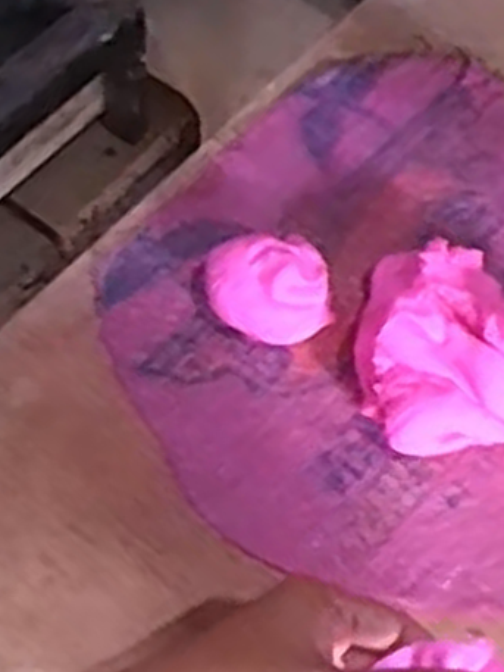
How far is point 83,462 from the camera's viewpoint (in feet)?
1.89

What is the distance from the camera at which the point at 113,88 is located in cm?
94.2

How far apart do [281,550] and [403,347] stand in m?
0.12

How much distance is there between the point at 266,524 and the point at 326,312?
0.12m

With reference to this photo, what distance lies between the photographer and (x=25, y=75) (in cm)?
81.1

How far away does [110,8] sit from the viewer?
842mm

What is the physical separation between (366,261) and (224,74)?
485 millimetres

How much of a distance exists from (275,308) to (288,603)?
0.20m

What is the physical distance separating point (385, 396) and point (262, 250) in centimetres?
9.9

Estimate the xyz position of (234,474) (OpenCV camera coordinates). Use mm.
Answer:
(-9, 71, 582)

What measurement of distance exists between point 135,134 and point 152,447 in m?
0.44

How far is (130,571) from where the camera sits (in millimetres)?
551

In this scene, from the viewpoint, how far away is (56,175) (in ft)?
3.13

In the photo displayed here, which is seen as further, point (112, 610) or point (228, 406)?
point (228, 406)

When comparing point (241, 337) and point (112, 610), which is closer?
point (112, 610)

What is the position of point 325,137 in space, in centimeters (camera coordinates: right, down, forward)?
(4.3, -11.8, 69.9)

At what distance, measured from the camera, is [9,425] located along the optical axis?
23.14 inches

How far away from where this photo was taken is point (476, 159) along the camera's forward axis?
700 millimetres

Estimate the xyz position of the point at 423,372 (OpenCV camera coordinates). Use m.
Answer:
(0.083, 0.018, 0.569)

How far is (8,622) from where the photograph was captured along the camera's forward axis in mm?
531
